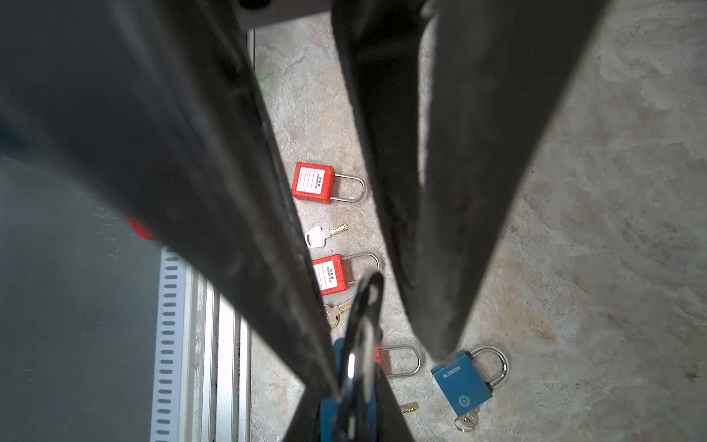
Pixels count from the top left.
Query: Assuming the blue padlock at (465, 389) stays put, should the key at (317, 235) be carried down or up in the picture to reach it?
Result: down
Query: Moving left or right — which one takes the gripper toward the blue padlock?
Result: right
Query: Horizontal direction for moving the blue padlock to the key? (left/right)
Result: left
